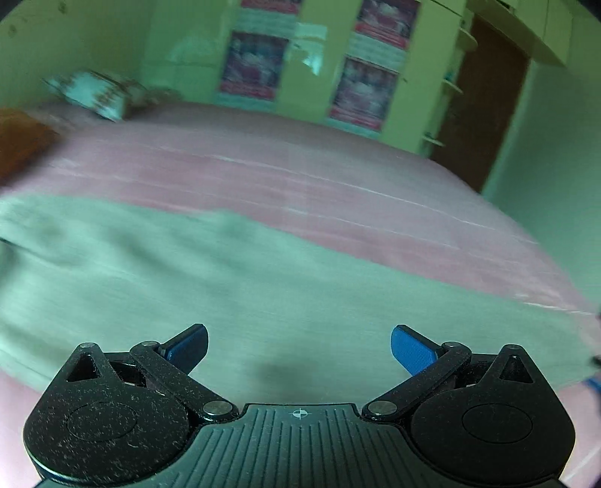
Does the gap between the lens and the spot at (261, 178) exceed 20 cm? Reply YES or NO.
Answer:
YES.
